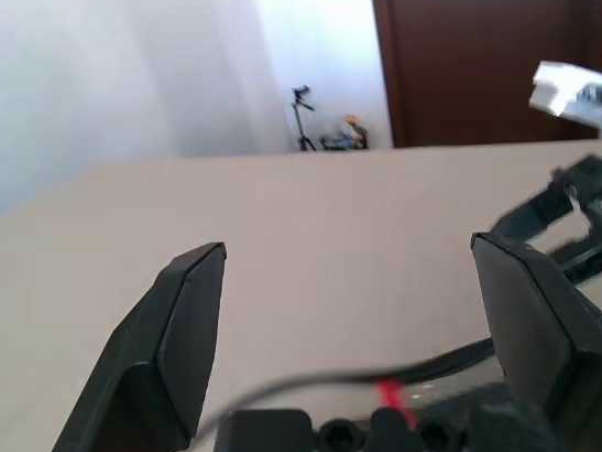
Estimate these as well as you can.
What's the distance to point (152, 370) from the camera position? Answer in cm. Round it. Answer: 8 centimetres, roughly.
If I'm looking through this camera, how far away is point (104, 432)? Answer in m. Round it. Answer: I'd estimate 0.07 metres.
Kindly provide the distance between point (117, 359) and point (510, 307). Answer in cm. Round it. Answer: approx 9 centimetres
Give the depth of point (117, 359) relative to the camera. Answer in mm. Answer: Its depth is about 78 millimetres.
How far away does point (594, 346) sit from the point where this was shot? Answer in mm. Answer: Maybe 74 millimetres.
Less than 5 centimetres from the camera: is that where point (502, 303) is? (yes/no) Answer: No.
